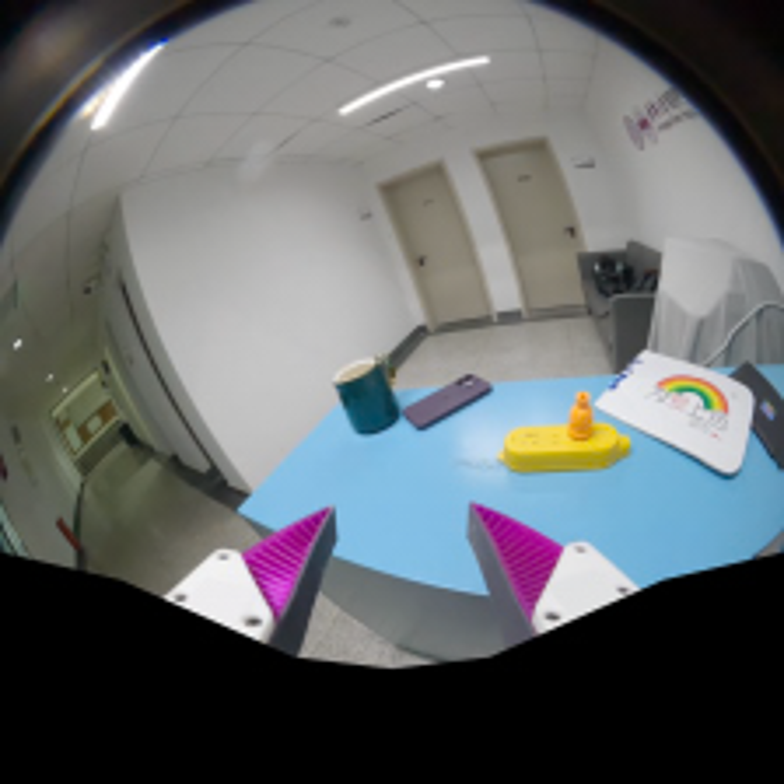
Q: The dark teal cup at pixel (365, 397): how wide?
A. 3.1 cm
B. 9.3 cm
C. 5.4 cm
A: B
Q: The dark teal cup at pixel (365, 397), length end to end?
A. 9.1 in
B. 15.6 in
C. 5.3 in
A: C
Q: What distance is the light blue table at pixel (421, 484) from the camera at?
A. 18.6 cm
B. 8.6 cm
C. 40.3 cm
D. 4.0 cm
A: C
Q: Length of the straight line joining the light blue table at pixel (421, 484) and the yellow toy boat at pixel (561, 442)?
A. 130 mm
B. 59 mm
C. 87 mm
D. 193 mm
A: D
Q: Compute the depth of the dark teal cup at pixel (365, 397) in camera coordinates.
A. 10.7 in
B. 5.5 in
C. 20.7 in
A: C
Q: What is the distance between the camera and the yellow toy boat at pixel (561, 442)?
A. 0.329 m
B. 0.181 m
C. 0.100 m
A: A
